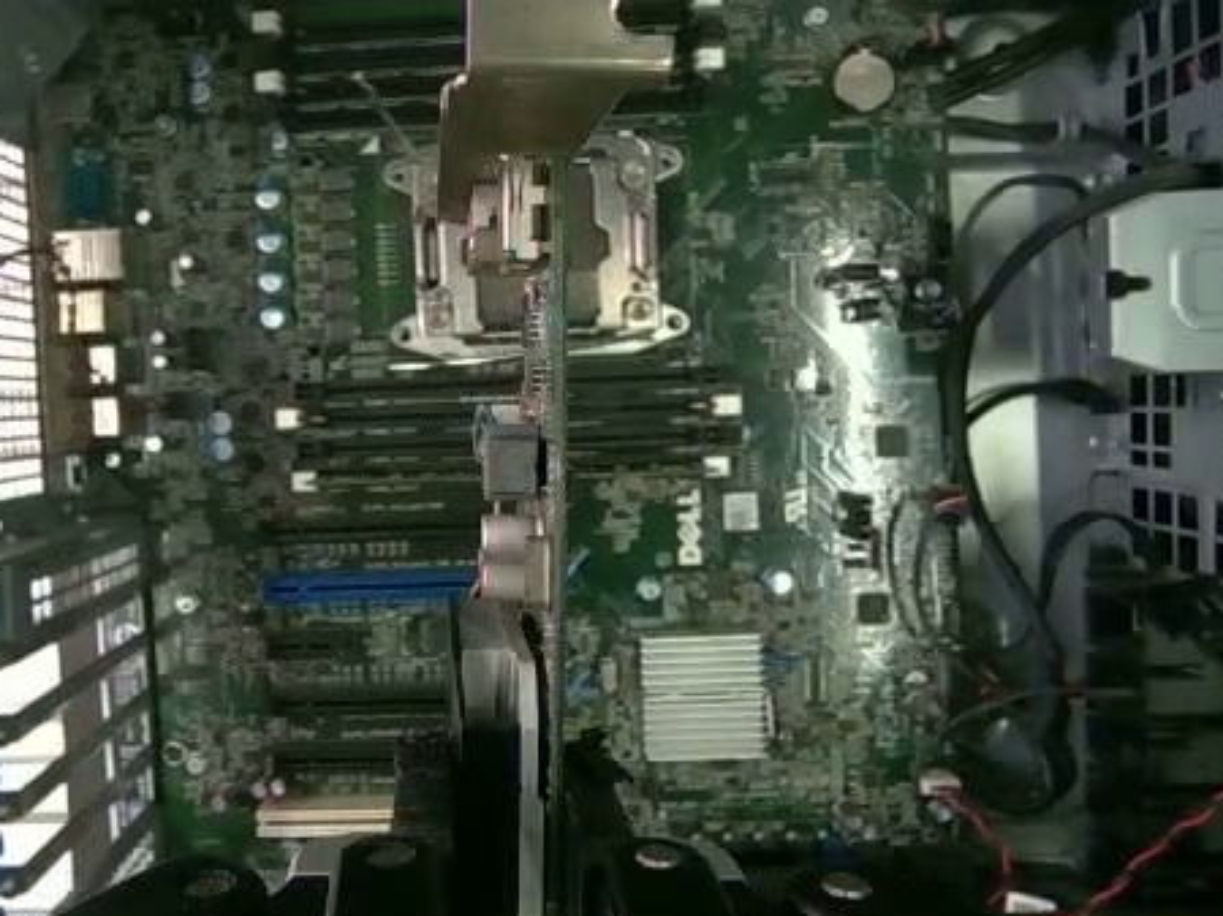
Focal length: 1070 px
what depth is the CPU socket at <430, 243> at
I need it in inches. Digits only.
14.6
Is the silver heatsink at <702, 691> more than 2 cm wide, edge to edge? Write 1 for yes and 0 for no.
1
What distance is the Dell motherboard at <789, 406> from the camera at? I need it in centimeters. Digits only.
36.9
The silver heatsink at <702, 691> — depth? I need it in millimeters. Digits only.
370
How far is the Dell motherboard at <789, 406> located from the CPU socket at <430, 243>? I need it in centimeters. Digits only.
13.6
